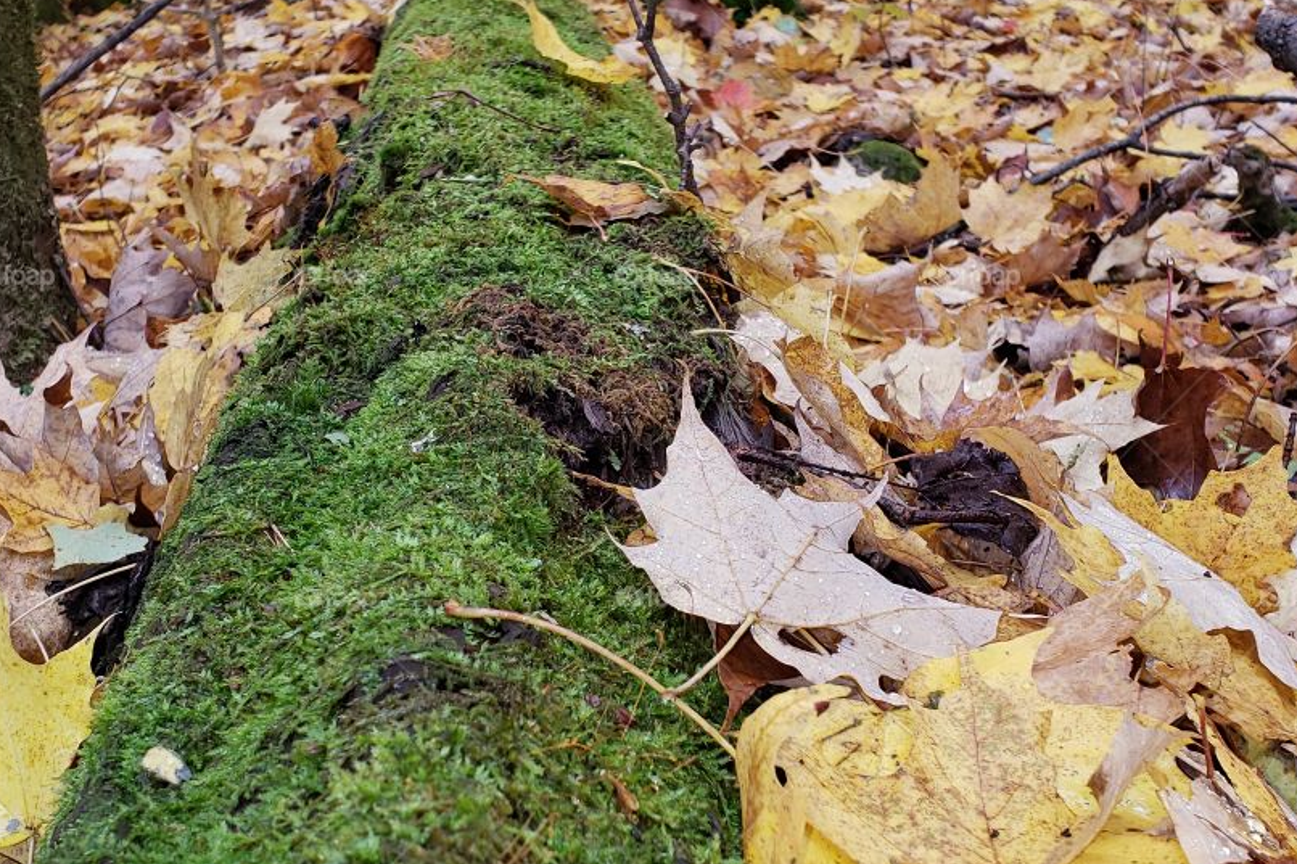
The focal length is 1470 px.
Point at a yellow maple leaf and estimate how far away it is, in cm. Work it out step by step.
Position in the image: (950, 774)
Endpoints: (749, 774), (1132, 774)
Apparent span = 1132 − 749 = 383 px
True span ≈ 12.1 cm
Depth = focal length × true span / apparent span = 1470 × 12.1 / 383 = 46.4 cm
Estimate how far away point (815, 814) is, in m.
0.46
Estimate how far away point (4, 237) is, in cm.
89.7
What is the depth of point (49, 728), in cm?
51.4
